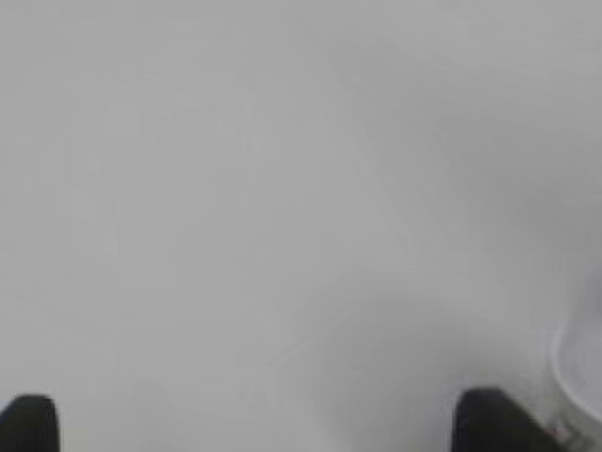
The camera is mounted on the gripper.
the spot at pixel (502, 207) camera range: 320 mm
viewer distance to the spot at pixel (163, 171): 342 mm
depth at the spot at pixel (141, 326): 290 mm
deeper of the spot at pixel (185, 447) and the spot at pixel (68, 70): the spot at pixel (68, 70)
real distance the spot at pixel (141, 326) to the spot at pixel (163, 171): 74 mm
estimated 3D distance, the spot at pixel (236, 271) to the spot at pixel (68, 70): 148 mm
depth to the spot at pixel (183, 352): 283 mm
